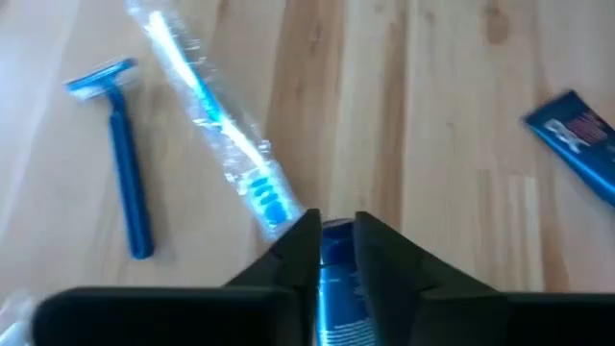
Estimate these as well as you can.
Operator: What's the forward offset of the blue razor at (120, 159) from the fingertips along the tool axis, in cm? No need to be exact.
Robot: Around 7 cm to go.
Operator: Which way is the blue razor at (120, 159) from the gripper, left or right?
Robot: Going by the photo, left.
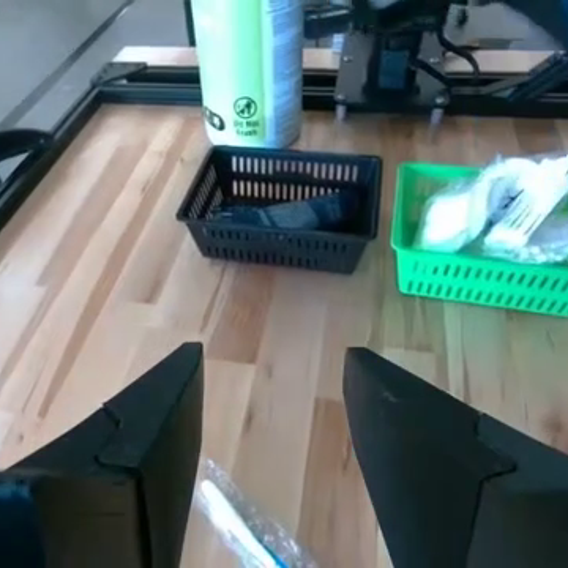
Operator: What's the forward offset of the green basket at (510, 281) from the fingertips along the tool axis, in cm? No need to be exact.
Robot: Around 24 cm to go.
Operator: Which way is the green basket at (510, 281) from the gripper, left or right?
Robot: Going by the photo, right.
